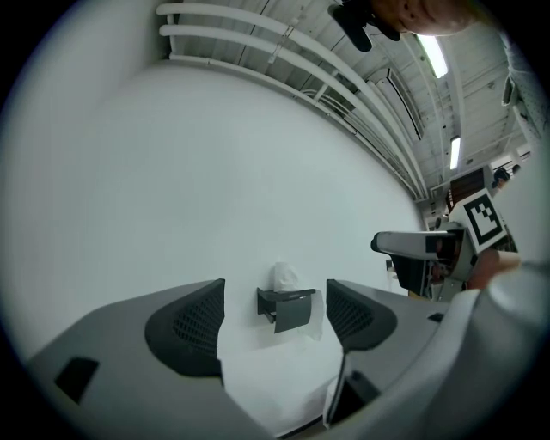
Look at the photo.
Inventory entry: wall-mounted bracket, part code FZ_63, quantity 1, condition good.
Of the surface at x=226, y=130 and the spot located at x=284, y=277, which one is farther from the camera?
The surface at x=226, y=130
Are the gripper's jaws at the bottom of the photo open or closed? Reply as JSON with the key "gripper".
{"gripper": "open"}
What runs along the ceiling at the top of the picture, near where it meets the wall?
White pipes run along the ceiling there.
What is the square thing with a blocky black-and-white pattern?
A fiducial marker
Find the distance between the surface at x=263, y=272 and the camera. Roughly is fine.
17in
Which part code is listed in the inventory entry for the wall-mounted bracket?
The part code listed is FZ_63.
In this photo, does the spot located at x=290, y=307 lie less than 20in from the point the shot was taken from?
Yes
